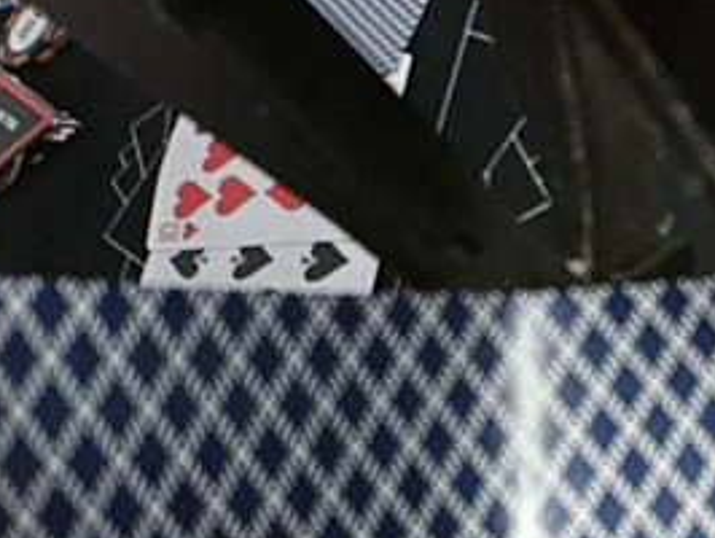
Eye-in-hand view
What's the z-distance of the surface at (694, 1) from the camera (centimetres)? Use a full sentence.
The surface at (694, 1) sits 4.1 cm from the camera.
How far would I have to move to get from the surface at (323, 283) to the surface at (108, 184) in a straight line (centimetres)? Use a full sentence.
The estimated distance from the surface at (108, 184) to the surface at (323, 283) is 10.8 cm.
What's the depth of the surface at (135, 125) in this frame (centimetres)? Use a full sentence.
Measured from the camera, the surface at (135, 125) is 32.0 cm away.
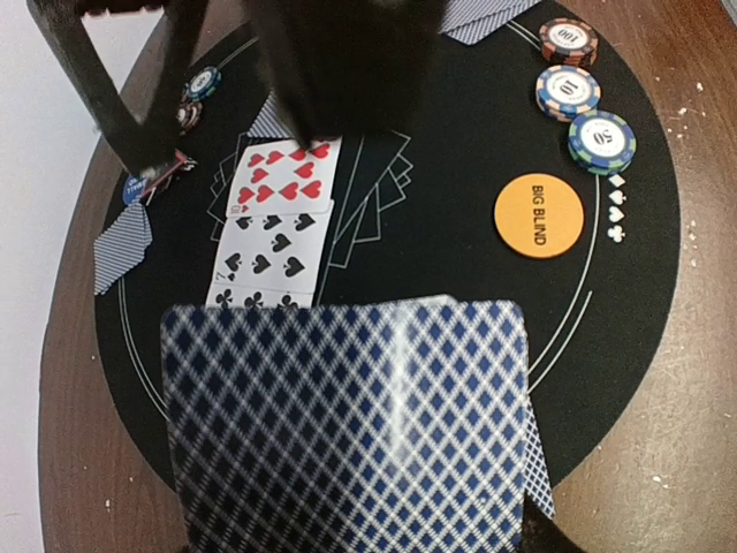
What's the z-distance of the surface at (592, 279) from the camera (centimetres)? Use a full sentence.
The surface at (592, 279) sits 17.8 cm from the camera.
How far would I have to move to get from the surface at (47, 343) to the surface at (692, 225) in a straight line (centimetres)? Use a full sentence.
The estimated distance from the surface at (692, 225) to the surface at (47, 343) is 59.7 cm.
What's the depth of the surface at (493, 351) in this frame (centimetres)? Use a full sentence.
Measured from the camera, the surface at (493, 351) is 6.3 cm away.
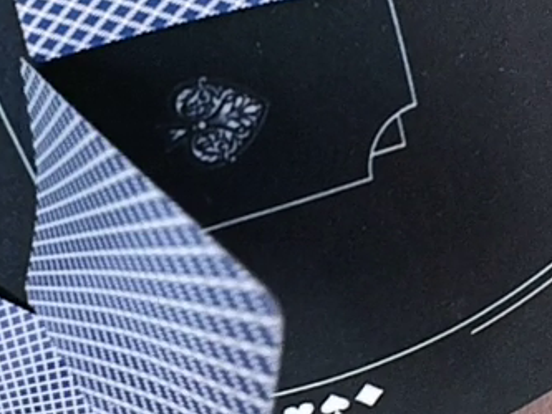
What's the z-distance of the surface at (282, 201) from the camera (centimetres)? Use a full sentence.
The surface at (282, 201) sits 12.8 cm from the camera.
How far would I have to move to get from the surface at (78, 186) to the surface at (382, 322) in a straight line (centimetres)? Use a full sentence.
The estimated distance from the surface at (382, 322) to the surface at (78, 186) is 8.8 cm.
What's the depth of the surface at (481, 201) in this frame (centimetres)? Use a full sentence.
Measured from the camera, the surface at (481, 201) is 13.4 cm away.
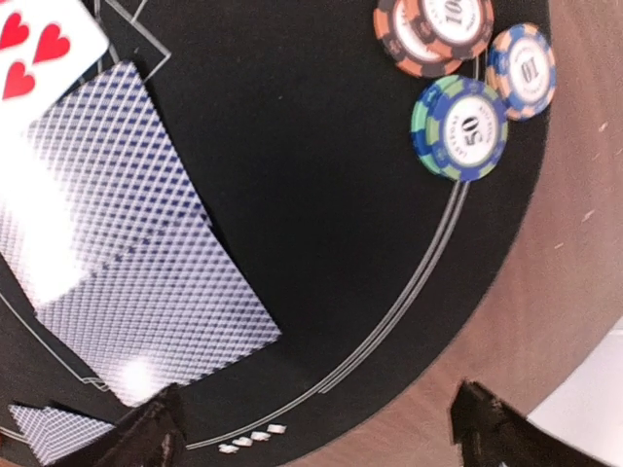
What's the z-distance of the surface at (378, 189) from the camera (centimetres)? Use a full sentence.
The surface at (378, 189) sits 11.8 cm from the camera.
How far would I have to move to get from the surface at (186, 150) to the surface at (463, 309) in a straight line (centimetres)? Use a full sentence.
The estimated distance from the surface at (463, 309) to the surface at (186, 150) is 14.7 cm.
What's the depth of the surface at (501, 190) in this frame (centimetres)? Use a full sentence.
Measured from the camera, the surface at (501, 190) is 13.4 cm away.
